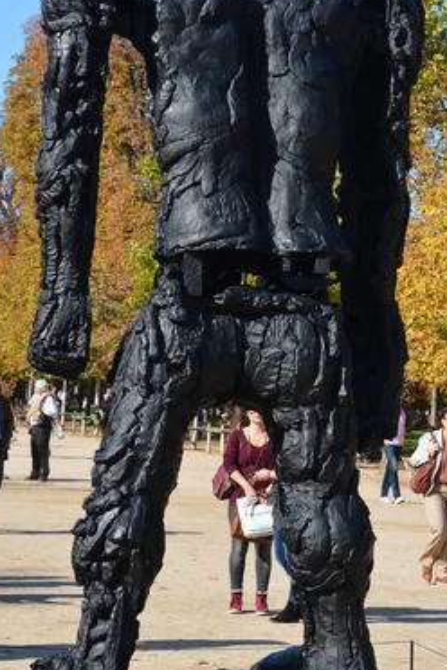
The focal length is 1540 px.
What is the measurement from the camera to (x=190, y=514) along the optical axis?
21006 millimetres

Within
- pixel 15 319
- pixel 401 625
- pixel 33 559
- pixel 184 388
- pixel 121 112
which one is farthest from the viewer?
pixel 15 319

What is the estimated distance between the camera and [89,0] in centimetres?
560

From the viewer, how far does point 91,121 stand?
5724mm

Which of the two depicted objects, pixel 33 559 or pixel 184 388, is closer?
pixel 184 388

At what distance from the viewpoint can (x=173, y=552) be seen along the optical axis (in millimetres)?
15406

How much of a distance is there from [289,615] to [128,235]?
28.0 m

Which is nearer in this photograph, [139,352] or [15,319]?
[139,352]

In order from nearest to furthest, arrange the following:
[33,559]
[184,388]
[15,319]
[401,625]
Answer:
[184,388], [401,625], [33,559], [15,319]

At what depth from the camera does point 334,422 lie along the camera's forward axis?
5.67m

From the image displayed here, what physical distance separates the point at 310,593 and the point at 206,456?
109ft

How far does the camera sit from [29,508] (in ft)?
66.1

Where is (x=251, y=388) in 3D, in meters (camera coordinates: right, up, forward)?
(0.10, -0.20, 5.71)

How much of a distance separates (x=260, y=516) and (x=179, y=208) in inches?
222

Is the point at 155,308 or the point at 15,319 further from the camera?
the point at 15,319

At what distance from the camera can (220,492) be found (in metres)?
11.5

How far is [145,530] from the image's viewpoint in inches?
216

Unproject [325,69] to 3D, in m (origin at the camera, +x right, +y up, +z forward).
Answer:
(0.39, 1.02, 5.84)

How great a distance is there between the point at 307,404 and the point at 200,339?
0.47m

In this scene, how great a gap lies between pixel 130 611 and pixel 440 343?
1045 inches

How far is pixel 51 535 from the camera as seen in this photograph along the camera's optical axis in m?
16.7

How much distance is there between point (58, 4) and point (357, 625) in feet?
8.34

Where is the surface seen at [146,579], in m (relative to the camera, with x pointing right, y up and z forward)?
(-0.27, -0.87, 5.53)
